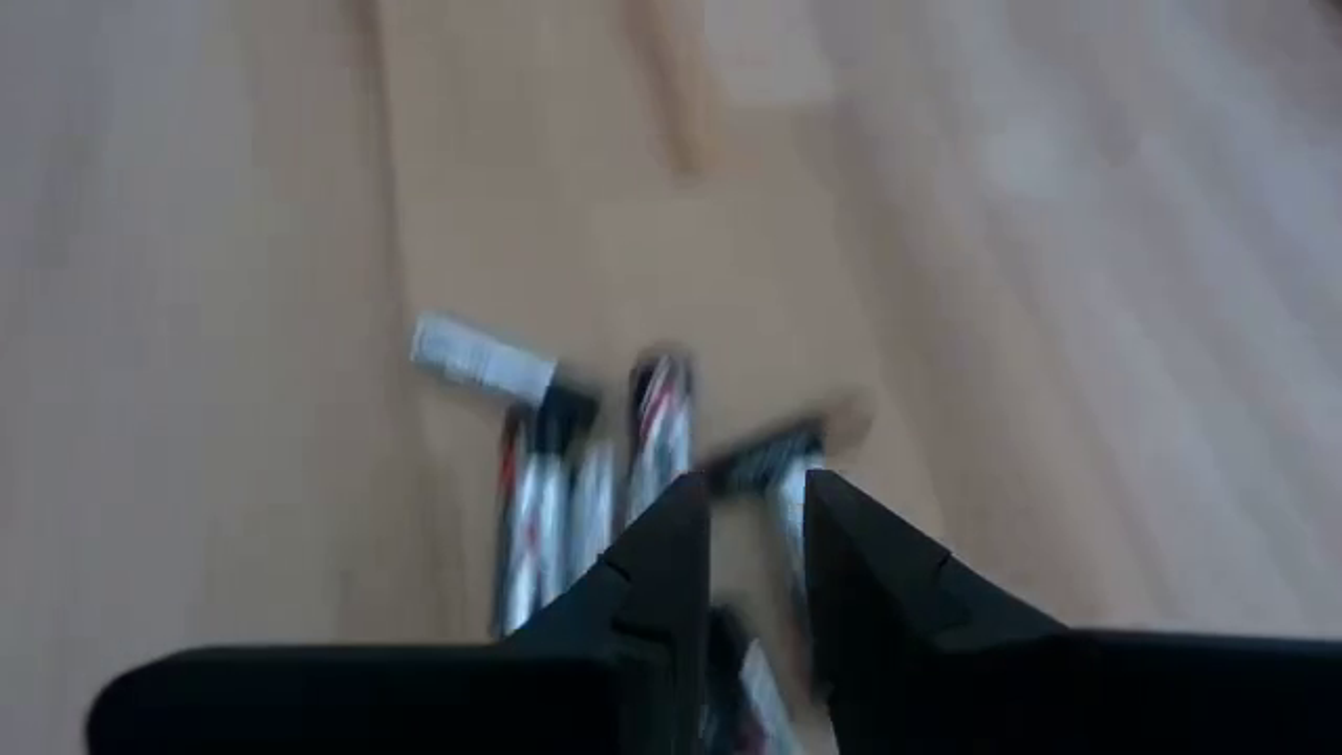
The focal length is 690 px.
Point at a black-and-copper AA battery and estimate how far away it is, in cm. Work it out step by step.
Pixel: (663, 370)
Edge pixels: (631, 434), (690, 436)
Size in the image = √((690 − 631)² + (436 − 434)²) = 59 px
Real size ≈ 1.3 cm
Distance from the camera = focal length × real size ÷ size in the image = 690 × 1.3 ÷ 59 = 15.2 cm
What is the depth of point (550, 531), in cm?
13.5
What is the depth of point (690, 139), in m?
0.194
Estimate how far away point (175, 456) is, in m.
0.137
